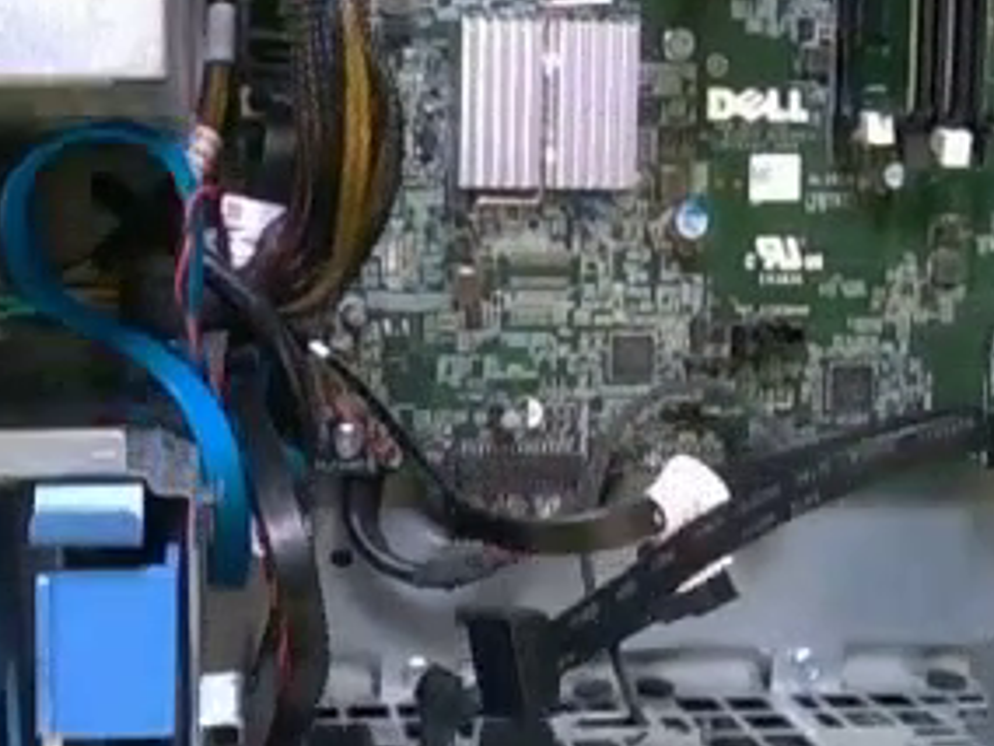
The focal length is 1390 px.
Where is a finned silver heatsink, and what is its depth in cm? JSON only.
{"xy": [551, 85], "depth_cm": 33.1}
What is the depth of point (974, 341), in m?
0.355
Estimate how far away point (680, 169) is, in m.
0.341
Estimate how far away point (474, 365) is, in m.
0.346
